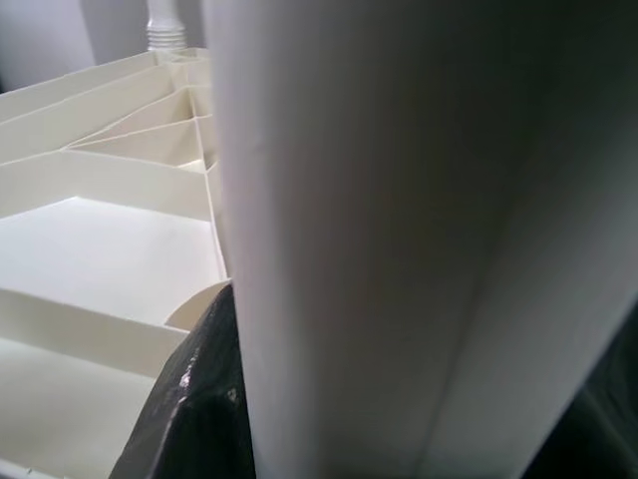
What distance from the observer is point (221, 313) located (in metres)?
0.066

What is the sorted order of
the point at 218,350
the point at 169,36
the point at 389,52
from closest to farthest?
the point at 389,52 → the point at 218,350 → the point at 169,36

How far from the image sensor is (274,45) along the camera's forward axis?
0.145 feet

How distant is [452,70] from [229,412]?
53 mm

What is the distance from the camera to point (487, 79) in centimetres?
4.1

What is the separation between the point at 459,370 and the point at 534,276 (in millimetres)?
18

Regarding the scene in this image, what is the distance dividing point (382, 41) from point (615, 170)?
0.030m

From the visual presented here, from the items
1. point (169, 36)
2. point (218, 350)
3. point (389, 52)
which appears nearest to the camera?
point (389, 52)

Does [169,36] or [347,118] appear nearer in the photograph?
[347,118]

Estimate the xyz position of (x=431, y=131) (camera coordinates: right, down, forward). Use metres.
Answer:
(0.012, -0.011, 0.043)

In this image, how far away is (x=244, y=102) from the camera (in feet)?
0.162

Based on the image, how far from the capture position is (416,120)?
0.043 metres

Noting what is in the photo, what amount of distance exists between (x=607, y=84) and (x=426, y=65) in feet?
0.060

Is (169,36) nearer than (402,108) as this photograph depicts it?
No

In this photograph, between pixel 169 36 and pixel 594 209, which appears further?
pixel 169 36

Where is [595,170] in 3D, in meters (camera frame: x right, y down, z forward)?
(0.031, -0.007, 0.045)

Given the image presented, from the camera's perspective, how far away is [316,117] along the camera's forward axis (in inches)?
1.79

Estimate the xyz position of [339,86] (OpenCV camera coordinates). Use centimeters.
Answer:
(0.2, -1.6, 4.3)

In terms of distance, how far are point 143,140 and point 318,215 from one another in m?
0.313

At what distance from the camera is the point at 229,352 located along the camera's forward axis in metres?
0.062

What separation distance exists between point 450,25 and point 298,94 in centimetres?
1.7

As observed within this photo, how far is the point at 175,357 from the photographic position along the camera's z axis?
0.064 metres

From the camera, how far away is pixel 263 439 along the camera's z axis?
6.0cm
